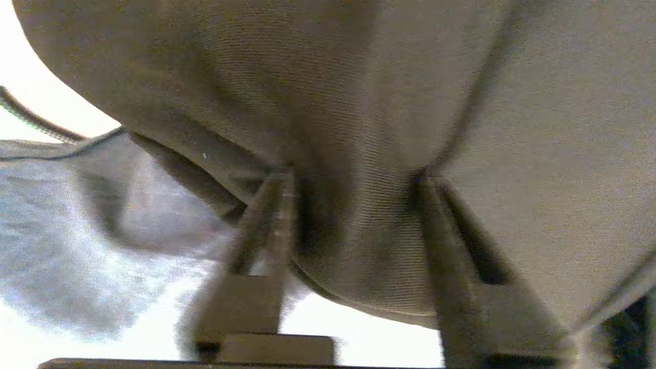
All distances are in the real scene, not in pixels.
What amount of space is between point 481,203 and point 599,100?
0.06 metres

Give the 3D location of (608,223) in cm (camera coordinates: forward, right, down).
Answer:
(14.8, 12.7, 1.6)

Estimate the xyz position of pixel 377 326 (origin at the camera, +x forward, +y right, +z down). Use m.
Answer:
(0.161, 0.025, 0.067)

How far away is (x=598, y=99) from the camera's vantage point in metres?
0.12

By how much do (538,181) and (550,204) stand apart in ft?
0.05

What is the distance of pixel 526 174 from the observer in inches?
5.40

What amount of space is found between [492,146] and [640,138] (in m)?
0.06

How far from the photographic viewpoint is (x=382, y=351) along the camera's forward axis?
0.17m

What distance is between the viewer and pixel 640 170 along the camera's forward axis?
0.453 feet

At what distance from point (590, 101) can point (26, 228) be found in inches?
9.53

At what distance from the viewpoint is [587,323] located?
17.7 cm

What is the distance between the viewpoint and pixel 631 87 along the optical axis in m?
0.12

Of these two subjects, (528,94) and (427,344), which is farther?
(427,344)

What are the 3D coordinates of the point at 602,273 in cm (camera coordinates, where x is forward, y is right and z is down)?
(16.1, 13.6, 4.2)

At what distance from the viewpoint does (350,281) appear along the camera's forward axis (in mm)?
136

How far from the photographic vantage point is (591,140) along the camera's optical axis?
132 millimetres

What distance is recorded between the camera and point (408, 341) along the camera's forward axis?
0.17 meters
